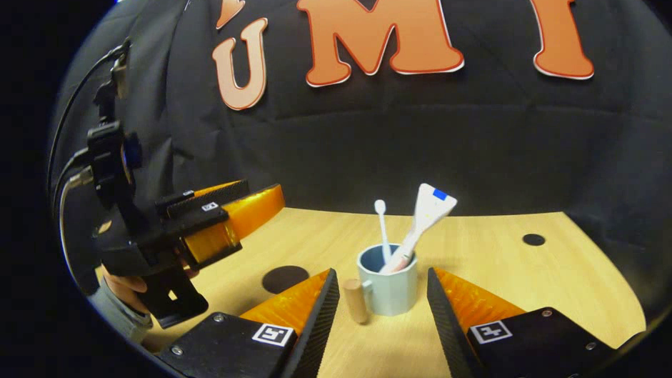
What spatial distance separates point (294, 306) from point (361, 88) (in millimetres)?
476

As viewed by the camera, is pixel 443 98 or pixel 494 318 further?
pixel 443 98

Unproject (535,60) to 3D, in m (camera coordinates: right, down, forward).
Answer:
(0.377, -0.286, 0.246)

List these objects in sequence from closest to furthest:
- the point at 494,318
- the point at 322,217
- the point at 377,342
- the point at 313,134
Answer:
the point at 494,318
the point at 377,342
the point at 313,134
the point at 322,217

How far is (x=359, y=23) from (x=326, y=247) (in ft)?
1.859

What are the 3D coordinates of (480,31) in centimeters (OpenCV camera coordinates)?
(26.1, -34.5, 27.3)

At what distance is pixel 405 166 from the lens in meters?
0.520

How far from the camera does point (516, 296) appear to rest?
226 mm

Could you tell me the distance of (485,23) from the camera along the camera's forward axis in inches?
10.05

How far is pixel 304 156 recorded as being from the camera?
0.626m

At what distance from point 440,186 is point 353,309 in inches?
15.54

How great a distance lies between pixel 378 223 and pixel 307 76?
1.510 feet

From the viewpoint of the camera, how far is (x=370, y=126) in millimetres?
497

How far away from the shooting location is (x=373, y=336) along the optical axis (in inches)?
9.48

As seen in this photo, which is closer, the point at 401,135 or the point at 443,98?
the point at 443,98

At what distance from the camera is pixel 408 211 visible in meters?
0.595

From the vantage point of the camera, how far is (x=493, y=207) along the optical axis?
480 mm

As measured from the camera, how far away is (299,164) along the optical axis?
0.647 m

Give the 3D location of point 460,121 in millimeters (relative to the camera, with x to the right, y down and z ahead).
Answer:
(254, -159, 402)

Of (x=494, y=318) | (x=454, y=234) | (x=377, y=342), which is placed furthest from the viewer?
(x=454, y=234)

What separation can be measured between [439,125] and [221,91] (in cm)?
67.0

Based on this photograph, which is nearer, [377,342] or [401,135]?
[377,342]

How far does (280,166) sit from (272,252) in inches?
11.91
